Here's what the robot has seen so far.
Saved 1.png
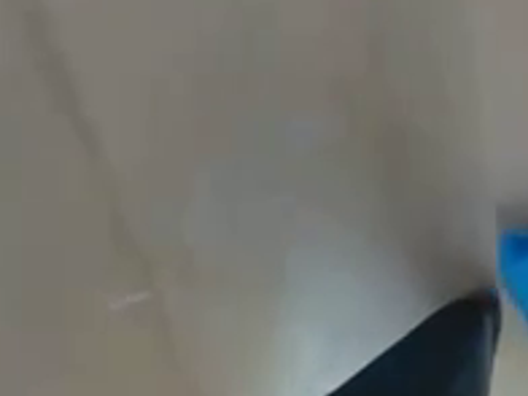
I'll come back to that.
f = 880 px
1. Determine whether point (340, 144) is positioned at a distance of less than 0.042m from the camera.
Nope
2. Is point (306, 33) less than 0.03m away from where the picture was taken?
Nope
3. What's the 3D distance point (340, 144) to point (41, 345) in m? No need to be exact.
0.04m
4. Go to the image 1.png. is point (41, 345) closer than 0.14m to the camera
Yep
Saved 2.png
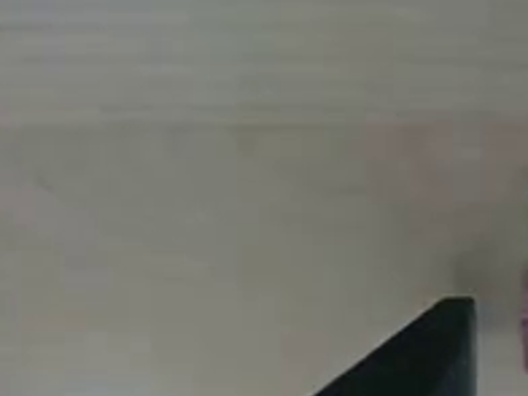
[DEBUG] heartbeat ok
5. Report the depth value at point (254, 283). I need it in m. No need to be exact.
0.12m
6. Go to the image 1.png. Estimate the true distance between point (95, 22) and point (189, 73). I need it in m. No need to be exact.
0.01m
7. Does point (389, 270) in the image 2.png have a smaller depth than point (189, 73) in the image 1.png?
Nope
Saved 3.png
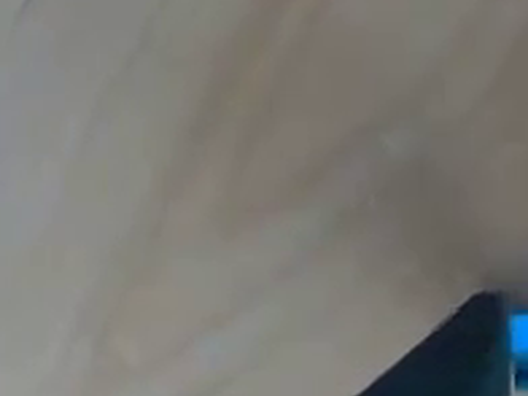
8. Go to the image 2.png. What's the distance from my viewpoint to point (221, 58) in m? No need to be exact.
0.11m
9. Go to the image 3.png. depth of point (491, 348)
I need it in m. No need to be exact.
0.09m
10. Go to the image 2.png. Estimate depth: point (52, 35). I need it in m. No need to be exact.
0.11m
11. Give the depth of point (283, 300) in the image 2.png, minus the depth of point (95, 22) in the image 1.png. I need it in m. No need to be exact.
0.03m
